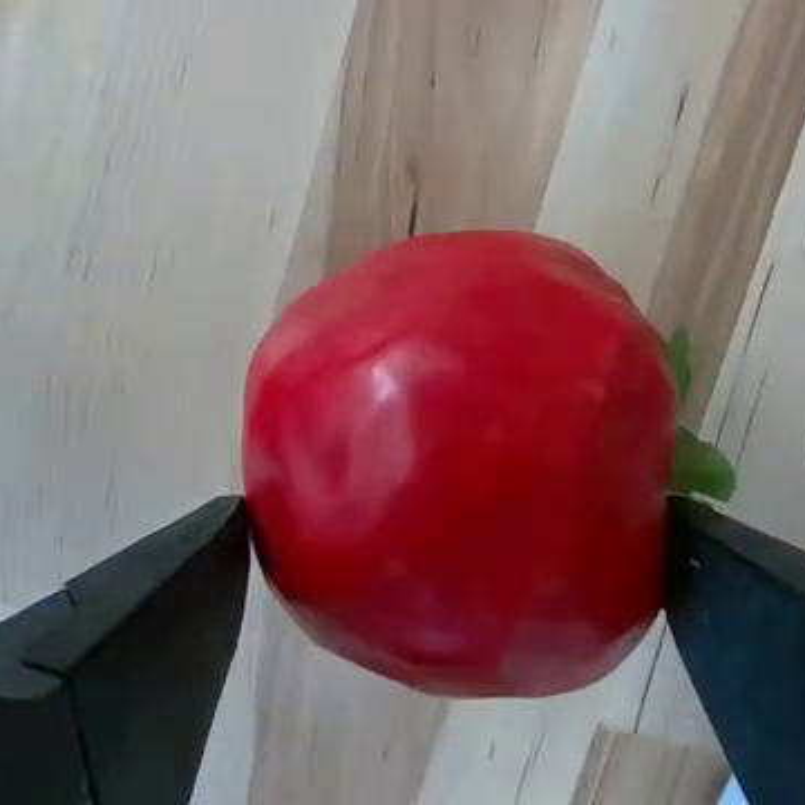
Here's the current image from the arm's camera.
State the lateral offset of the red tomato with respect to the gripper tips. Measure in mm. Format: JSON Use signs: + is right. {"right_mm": -3}
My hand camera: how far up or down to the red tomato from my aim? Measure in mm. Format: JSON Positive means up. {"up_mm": 23}
